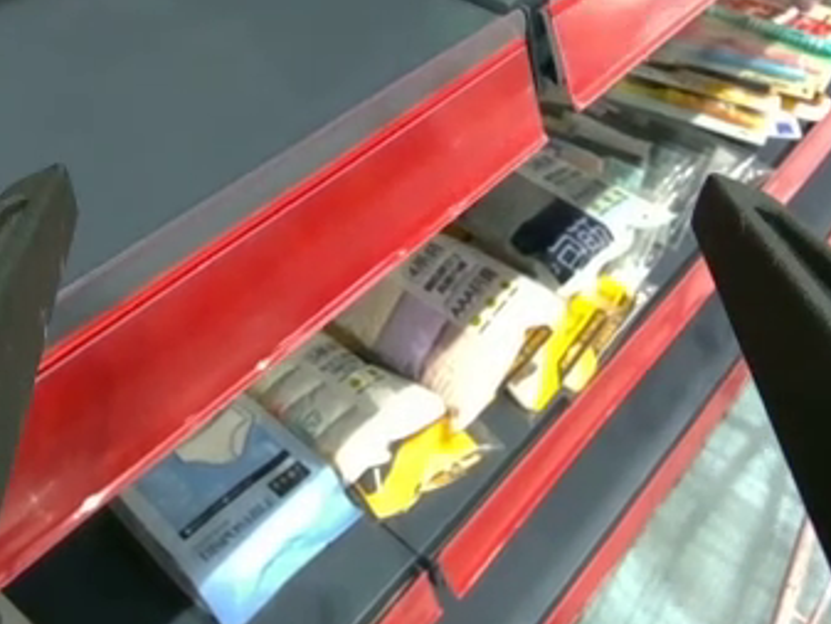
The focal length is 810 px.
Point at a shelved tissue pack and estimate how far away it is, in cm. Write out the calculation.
Pixel: (240, 506)
Edges: (171, 571), (306, 445)
Size in pixels = sqrt((306 - 171)^2 + (571 - 445)^2) = 185 px
Real size ≈ 12.5 cm
Depth = focal length * real size / size in pixels = 810 * 12.5 / 185 = 54.7 cm
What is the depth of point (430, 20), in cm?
27.6
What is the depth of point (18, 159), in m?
0.231
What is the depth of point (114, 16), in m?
0.292
